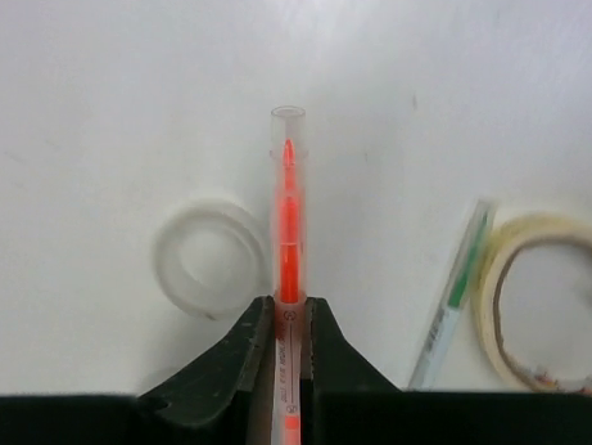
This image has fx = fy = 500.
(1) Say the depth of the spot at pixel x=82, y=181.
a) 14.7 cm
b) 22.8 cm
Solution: b)
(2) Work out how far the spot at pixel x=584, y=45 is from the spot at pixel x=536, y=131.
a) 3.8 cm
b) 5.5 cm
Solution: a)
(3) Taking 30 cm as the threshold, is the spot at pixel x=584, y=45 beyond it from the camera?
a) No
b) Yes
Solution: a)
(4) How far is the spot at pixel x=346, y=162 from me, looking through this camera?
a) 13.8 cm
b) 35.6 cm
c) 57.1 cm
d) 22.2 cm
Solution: d)
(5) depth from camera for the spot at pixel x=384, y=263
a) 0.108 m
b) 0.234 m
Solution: b)
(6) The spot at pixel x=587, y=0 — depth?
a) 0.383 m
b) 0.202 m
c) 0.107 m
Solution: b)
